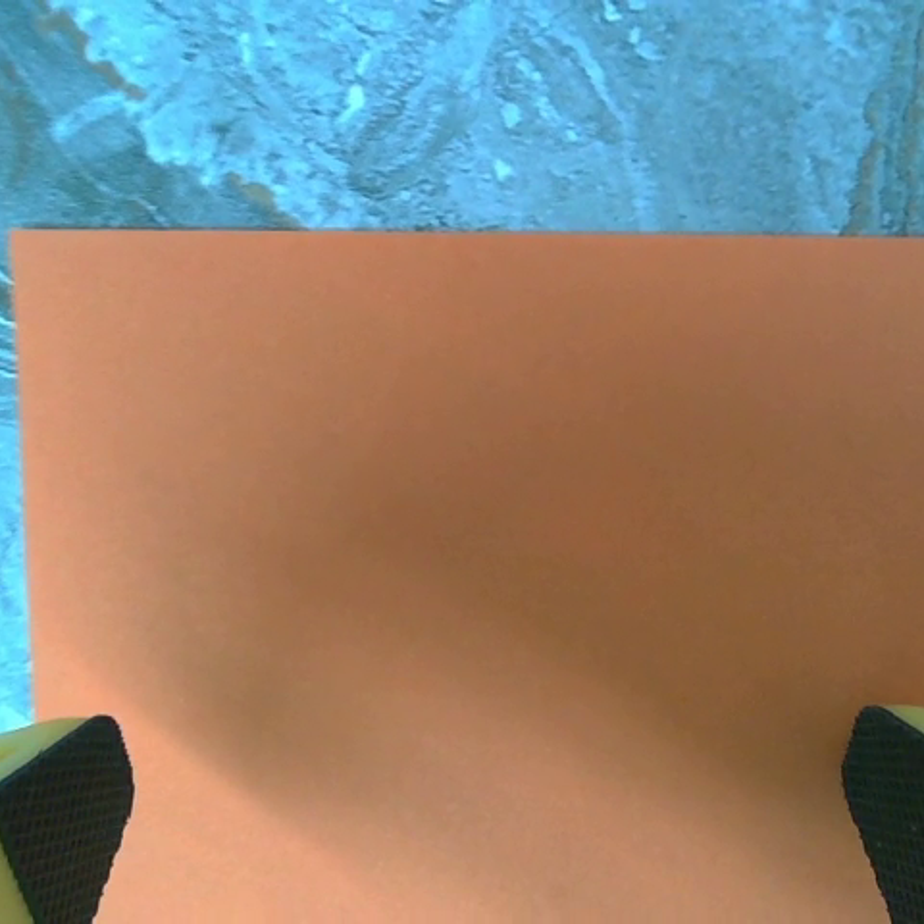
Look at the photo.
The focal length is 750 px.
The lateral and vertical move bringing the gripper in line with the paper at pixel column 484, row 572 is 0.000 m to the left and 0.015 m up.
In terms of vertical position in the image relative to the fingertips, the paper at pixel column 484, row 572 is further up.
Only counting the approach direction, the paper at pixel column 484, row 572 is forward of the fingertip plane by 0.017 m.
